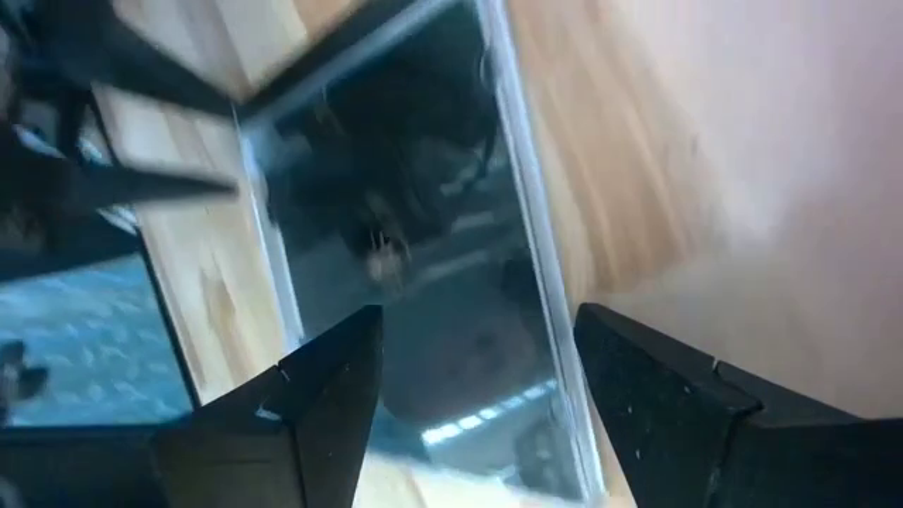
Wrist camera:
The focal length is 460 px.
Looking through the camera, the case at [409, 268] is about 13.7cm away.
Compared with the fingertips, the case at [409, 268] sits off to the side by 2.2cm left.
